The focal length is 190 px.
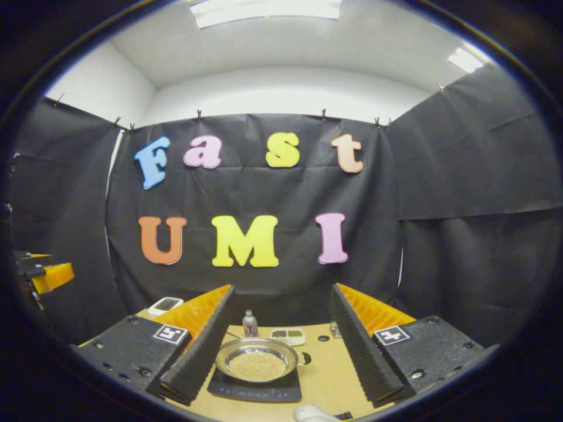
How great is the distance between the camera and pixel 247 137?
1.104 m

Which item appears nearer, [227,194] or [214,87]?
[227,194]

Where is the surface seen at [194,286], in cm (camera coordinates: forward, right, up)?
(89.8, -48.4, -47.4)

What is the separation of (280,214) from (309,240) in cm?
22.5

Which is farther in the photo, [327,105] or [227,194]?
[327,105]

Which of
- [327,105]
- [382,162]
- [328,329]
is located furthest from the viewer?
[327,105]

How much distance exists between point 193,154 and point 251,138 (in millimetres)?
382

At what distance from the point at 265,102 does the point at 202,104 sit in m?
0.529

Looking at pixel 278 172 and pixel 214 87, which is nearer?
pixel 278 172

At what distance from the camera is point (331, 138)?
1121mm

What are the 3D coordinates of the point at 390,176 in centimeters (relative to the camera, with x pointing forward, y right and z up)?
(102.0, 68.0, 24.7)

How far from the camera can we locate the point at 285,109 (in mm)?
1232

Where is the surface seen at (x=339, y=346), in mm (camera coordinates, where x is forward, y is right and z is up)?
(581, 249, -656)

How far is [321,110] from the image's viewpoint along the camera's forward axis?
1.231m

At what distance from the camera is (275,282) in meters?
0.939

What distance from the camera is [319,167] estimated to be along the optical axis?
3.502 feet

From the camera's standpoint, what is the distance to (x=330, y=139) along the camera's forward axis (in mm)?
1120

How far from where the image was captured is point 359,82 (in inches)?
52.74

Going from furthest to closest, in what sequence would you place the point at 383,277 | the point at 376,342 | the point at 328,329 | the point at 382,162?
the point at 382,162 > the point at 383,277 > the point at 328,329 > the point at 376,342

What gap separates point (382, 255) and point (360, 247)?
142 mm

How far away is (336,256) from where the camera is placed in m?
0.948

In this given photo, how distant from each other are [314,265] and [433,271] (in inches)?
25.25

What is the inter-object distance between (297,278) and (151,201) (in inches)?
39.35
